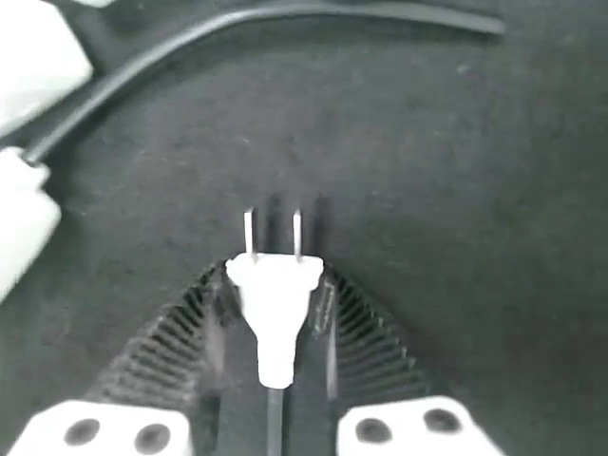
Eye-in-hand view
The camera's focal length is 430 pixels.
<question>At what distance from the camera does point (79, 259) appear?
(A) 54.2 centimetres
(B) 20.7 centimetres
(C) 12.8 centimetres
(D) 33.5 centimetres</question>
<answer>C</answer>
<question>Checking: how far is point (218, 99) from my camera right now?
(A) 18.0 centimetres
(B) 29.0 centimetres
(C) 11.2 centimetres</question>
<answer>C</answer>
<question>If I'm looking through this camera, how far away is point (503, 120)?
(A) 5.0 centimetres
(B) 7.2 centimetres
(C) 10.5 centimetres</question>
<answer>C</answer>
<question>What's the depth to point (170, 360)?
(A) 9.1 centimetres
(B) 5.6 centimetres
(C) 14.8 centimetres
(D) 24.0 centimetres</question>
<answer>A</answer>
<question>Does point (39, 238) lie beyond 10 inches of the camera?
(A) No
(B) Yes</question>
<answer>A</answer>
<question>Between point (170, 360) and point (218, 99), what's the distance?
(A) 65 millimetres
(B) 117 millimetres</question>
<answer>A</answer>
